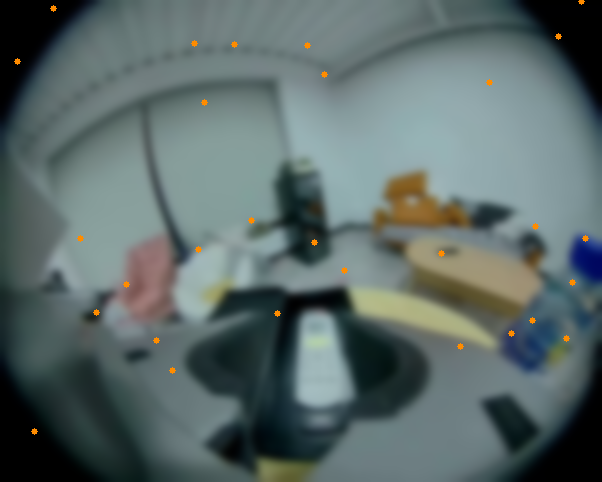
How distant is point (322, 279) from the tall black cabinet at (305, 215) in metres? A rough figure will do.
0.7 metres

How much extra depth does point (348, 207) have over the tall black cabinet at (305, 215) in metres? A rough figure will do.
1.0 metres

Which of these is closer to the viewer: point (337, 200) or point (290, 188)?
point (290, 188)

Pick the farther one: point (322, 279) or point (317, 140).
point (317, 140)

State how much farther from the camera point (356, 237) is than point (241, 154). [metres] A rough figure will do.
0.6 metres

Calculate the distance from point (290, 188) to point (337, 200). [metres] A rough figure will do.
1.2 metres

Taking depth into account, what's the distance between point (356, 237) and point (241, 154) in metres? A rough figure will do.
2.0 metres

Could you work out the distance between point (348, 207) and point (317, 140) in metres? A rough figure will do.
1.2 metres

